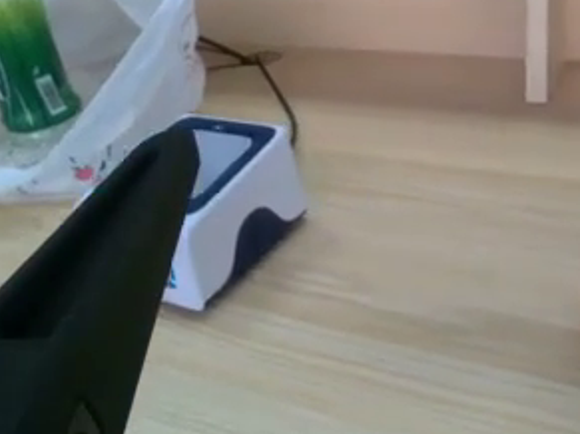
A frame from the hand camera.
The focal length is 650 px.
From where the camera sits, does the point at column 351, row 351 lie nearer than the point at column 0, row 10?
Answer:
yes
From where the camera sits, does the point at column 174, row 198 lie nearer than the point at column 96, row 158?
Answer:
yes
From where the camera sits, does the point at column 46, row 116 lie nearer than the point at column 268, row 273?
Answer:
no
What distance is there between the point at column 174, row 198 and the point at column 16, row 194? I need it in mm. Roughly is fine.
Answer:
roughly 454 millimetres
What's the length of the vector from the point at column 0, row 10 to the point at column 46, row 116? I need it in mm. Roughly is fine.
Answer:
roughly 98 millimetres
